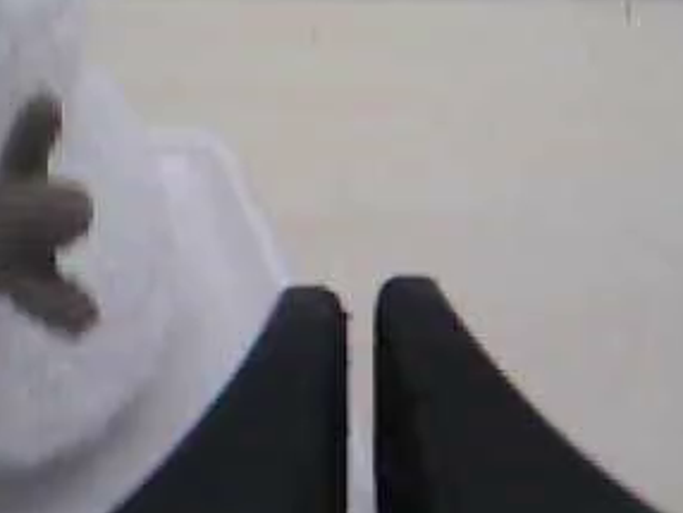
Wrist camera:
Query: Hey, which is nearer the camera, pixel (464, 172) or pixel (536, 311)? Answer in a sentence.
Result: Pretty sure it's pixel (536, 311).
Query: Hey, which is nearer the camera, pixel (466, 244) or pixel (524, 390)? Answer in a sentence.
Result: Pretty sure it's pixel (524, 390).
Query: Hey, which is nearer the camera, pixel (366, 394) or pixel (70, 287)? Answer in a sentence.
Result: Pretty sure it's pixel (70, 287).
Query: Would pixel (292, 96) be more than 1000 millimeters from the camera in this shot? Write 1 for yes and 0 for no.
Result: 0
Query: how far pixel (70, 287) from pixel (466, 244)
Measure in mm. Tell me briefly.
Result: Straight line: 224 millimeters.
